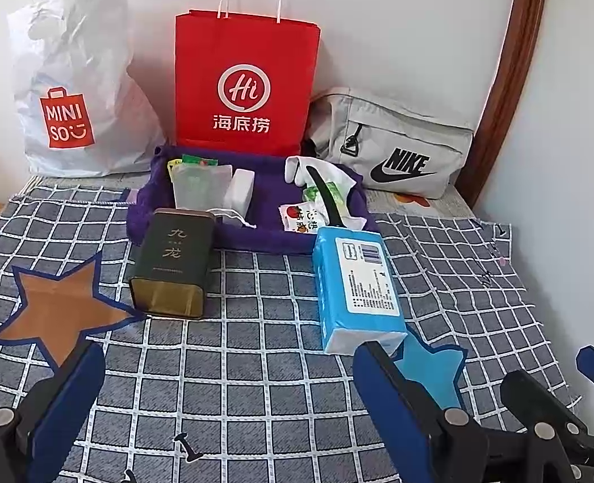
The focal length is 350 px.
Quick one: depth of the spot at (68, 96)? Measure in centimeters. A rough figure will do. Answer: 39 centimeters
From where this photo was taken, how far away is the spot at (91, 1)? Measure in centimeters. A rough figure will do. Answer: 32 centimeters
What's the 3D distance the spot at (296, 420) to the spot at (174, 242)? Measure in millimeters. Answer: 232 millimeters
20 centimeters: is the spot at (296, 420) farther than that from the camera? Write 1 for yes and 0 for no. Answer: 1
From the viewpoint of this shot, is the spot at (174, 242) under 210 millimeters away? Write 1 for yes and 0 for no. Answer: 0
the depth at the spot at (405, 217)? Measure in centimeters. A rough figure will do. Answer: 63 centimeters
